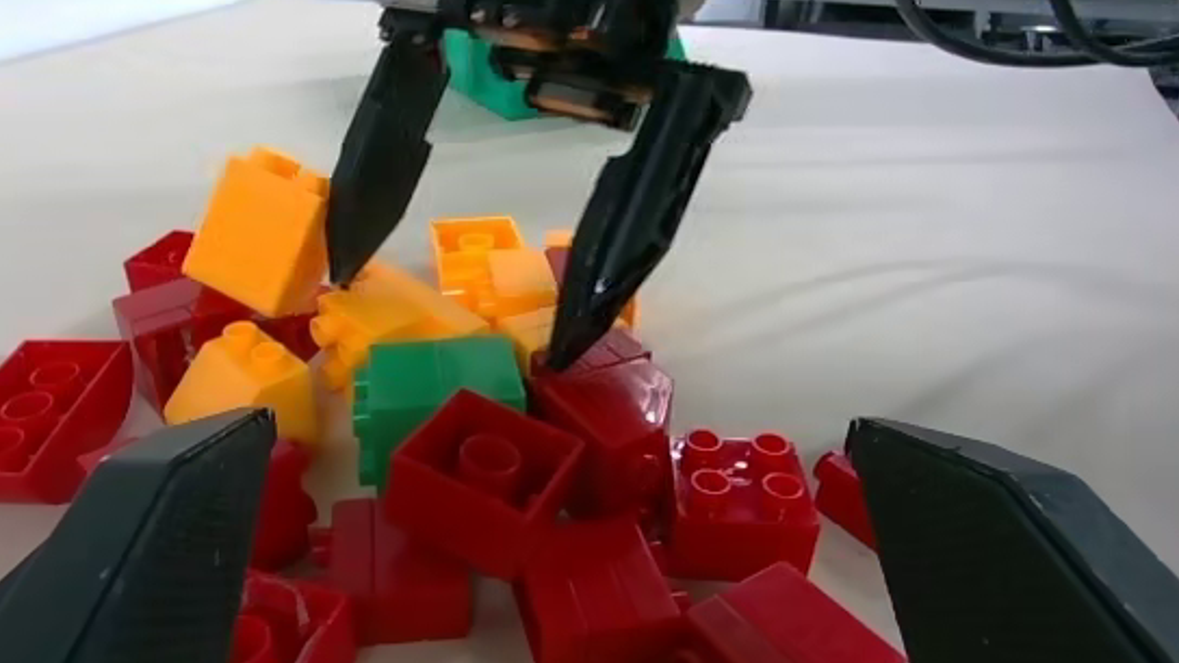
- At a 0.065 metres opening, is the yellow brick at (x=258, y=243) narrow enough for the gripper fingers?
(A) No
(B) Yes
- (B)
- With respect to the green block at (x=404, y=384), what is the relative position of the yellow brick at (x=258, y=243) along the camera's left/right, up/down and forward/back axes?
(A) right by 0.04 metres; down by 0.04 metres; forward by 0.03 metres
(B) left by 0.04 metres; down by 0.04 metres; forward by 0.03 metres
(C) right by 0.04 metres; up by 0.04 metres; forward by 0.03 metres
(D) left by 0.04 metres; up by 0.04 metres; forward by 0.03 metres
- (D)
